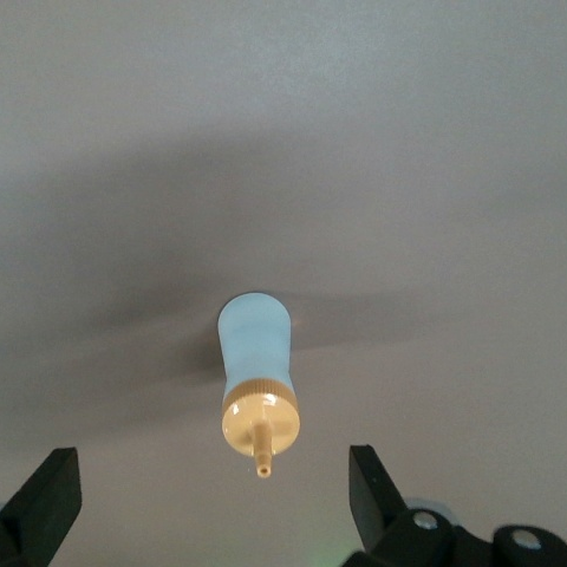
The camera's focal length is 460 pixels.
Prompt: Report fingertip-to-bottle @ 258,377 range. Give it in cm. (Use "NOT_FOUND" if it's out of view.)
Response: About 15.3 centimetres from the bottle @ 258,377.

